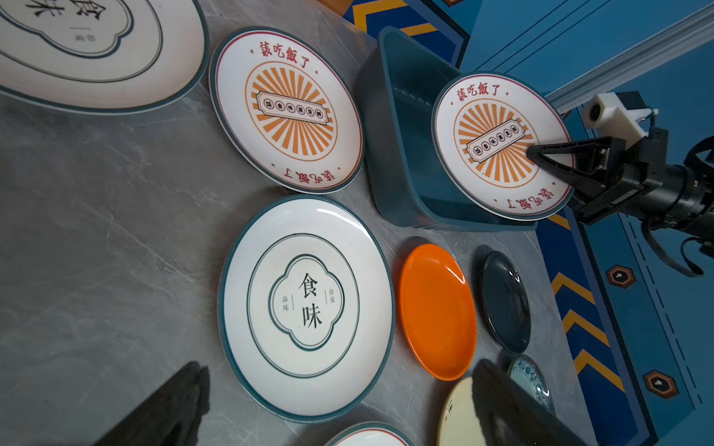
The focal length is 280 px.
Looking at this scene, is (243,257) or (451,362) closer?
(243,257)

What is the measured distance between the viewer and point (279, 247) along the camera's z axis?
252 millimetres

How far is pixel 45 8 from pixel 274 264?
239mm

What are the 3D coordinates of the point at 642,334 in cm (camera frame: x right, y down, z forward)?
(58.5, 21.4, 61.5)

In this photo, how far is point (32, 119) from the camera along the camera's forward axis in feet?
0.543

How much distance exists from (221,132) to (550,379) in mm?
653

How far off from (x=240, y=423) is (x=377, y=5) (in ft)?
1.785

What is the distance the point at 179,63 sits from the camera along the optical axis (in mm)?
227

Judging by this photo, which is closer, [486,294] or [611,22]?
[486,294]

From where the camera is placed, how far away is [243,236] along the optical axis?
0.218 m

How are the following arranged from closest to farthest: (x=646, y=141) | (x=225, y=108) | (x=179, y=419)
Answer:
(x=179, y=419)
(x=225, y=108)
(x=646, y=141)

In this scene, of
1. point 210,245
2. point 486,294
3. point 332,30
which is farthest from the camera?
point 486,294

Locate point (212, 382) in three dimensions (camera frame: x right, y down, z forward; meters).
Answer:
(-0.104, 0.107, 0.195)

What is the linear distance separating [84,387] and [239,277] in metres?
0.102

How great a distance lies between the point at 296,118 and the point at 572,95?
737 mm

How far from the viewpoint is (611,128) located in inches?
13.84

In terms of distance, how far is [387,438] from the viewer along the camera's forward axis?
0.850 feet

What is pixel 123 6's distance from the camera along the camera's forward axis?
0.702 ft

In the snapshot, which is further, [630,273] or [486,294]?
[630,273]

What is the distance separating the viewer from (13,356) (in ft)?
0.452

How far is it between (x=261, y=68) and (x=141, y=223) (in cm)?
19.2

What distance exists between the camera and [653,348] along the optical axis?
603 mm

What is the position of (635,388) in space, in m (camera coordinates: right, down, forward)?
(0.571, 0.318, 0.616)
